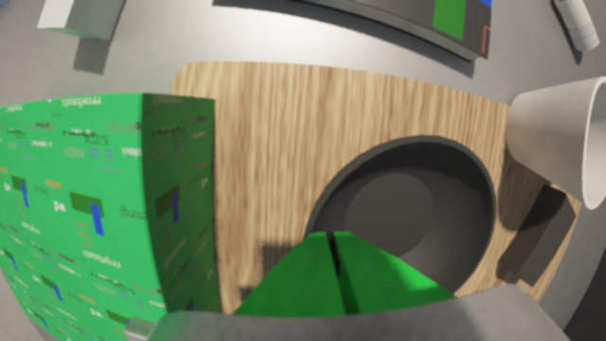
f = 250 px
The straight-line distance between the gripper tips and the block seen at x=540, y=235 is 19.3 cm.
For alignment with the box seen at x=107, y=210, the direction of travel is left.
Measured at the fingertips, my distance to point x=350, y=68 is 9.3 cm.
